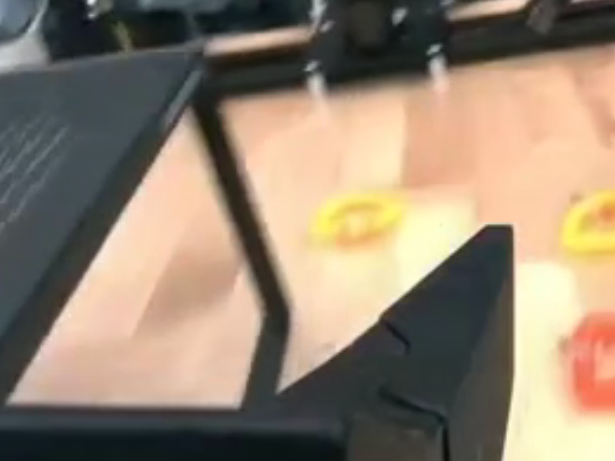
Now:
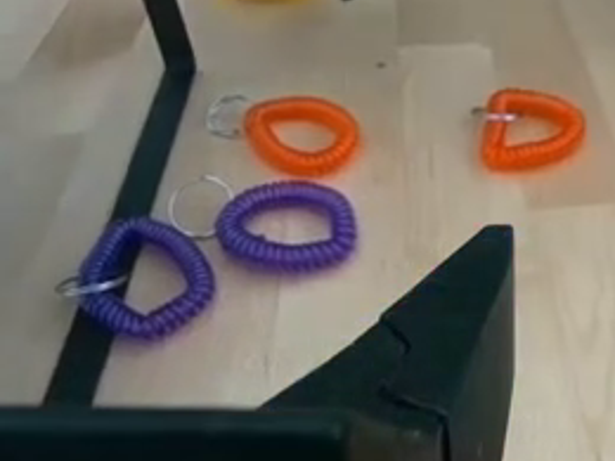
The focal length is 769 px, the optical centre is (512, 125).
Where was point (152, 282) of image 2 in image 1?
out of view
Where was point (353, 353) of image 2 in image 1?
on the gripper
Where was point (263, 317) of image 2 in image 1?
out of view
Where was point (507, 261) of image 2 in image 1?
on the gripper
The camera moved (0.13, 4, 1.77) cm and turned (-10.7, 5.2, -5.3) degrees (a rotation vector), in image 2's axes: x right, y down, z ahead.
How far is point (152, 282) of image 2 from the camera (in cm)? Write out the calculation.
Match in image 1: out of view, so can't triangulate
Estimated depth ≈ 27.6 cm
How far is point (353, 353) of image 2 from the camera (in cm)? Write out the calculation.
Match in image 1: it moves with the camera, so can't triangulate
Estimated depth ≈ 6.8 cm
